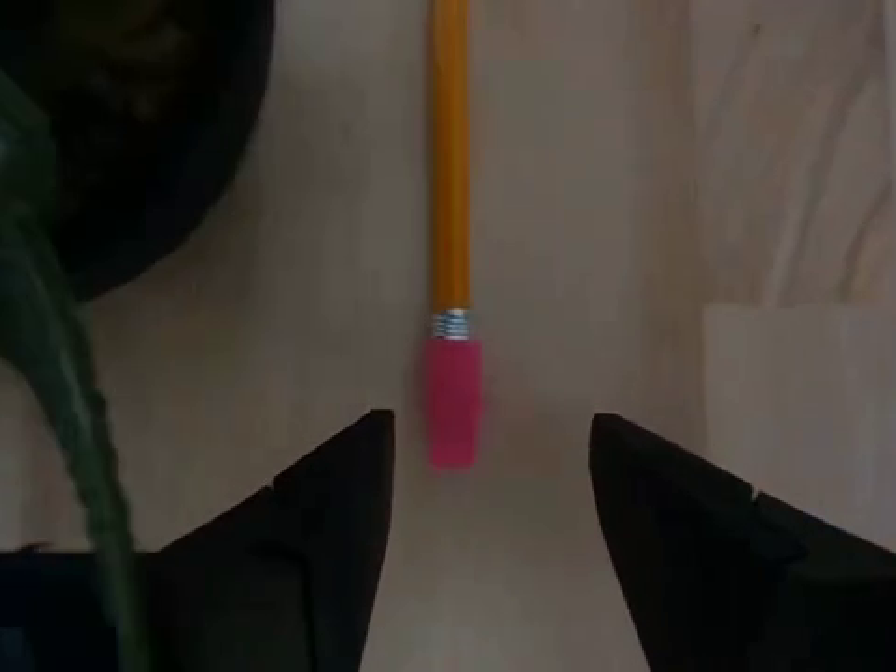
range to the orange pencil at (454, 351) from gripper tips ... 24 millimeters
